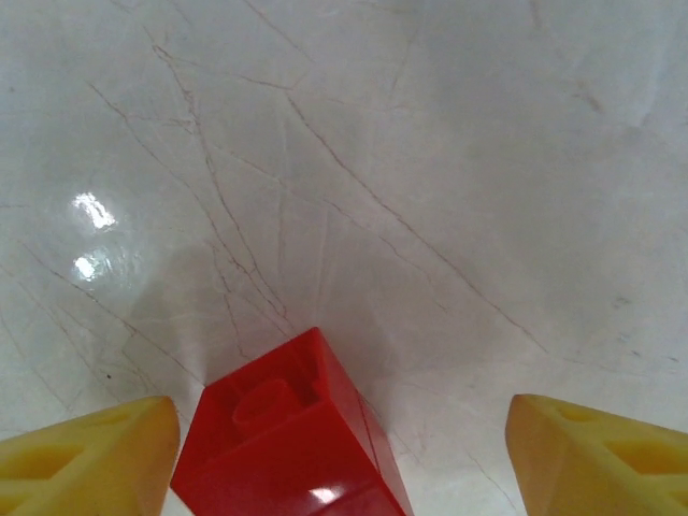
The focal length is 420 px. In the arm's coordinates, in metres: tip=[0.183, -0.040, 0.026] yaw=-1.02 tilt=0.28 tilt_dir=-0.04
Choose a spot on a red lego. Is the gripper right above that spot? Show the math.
Red lego: pixel (285, 441)
Going straight down, the gripper lands at: (341, 419)
Gap right in the image: about -0.013 m
Gap up in the image: about 0.008 m (measured in the arm's xy plane; from this camera angle, the point appears below the landing spot)
Image right, in the arm's axes = (cos(yaw), sin(yaw)) = (cos(-1.02), sin(-1.02)) = (0.523, -0.852)
Image up, in the arm's axes = (-sin(yaw), cos(yaw)) = (0.852, 0.523)
Move = gap right * image right + gap up * image up = -0.013 * (0.523, -0.852) + 0.008 * (0.852, 0.523) = (0.000, 0.015) m
Goal = tip + move = (0.183, -0.040) + (0.000, 0.015) = (0.183, -0.025) m
Distance to move = sqrt(0.000^2 + 0.015^2) = 0.015 m
Lined up (within 0.02 m)? 0.015 < 0.02, so yes
